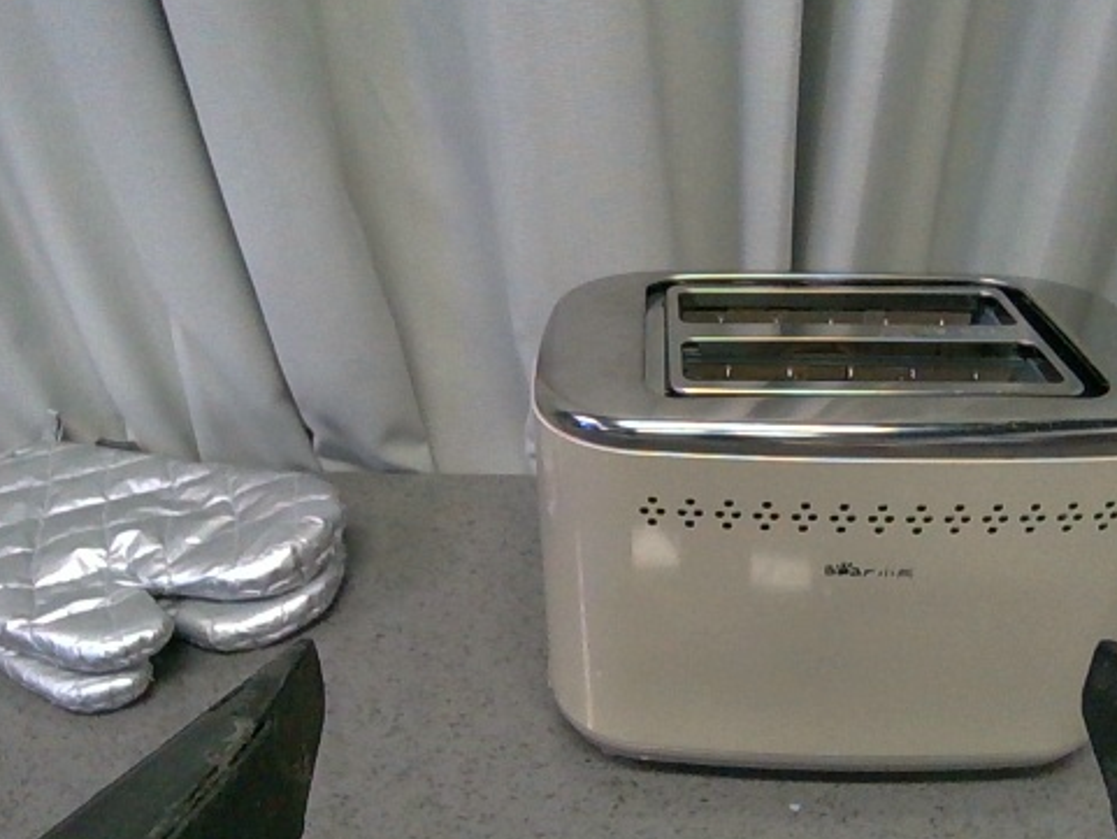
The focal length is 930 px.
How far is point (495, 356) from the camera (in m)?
0.594
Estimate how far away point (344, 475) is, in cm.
62.9
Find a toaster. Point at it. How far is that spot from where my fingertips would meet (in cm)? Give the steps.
Where the fingertips would meet: at (682, 664), depth ≈ 10.0 cm
Toaster: at (858, 510), depth ≈ 32.7 cm
Forward = object depth - fingertip depth = 32.7 - 10.0 = 22.7 cm
Right of the fingertips ≈ 8.0 cm
Down from the fingertips ≈ -0.4 cm
Distance = sqrt(forward^2 + right^2 + down^2) = sqrt(22.7^2 + 8.0^2 + (-0.4)^2) = 24.1 cm
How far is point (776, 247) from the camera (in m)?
0.554
